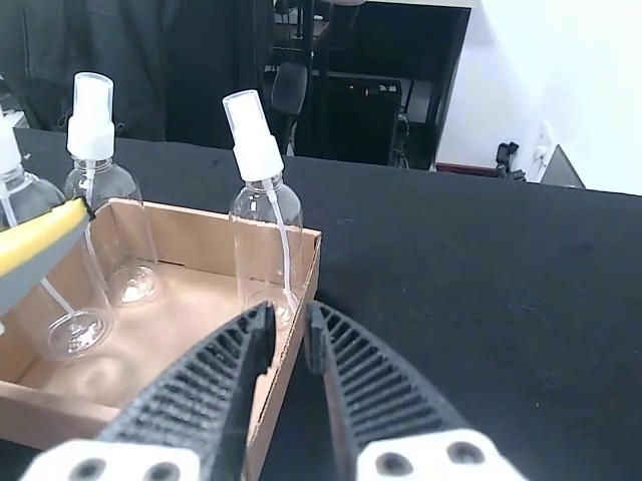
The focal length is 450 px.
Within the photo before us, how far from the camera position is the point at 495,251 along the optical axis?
39.2 cm

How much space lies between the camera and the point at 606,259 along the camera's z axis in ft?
1.26

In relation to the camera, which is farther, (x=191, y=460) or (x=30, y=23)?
(x=30, y=23)

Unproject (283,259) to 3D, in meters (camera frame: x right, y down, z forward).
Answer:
(-0.019, 0.014, 0.272)

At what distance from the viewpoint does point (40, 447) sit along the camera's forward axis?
0.25m

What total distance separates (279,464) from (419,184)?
0.31 metres

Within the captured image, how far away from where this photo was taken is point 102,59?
648 millimetres

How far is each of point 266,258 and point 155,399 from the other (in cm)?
18.1

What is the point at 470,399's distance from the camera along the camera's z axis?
28.2 centimetres

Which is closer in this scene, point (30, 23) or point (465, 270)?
point (465, 270)

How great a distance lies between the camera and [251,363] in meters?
0.11

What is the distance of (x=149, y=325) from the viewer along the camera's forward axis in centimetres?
32.2

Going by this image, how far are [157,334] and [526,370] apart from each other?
24.7 cm

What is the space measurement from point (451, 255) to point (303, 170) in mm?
187

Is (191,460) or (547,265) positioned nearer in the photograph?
(191,460)

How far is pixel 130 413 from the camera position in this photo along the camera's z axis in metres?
0.09

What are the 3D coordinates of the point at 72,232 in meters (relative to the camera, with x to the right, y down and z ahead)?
(-0.109, -0.001, 0.205)

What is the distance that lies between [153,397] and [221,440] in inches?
0.72

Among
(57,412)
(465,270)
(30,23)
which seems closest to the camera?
(57,412)

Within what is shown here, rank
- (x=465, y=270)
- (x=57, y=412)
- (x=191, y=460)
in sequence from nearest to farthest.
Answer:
1. (x=191, y=460)
2. (x=57, y=412)
3. (x=465, y=270)

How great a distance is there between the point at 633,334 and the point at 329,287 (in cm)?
21.6

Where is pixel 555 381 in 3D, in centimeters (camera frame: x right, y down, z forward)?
(15.2, 9.2, 28.9)

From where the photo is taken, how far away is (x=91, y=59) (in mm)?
651
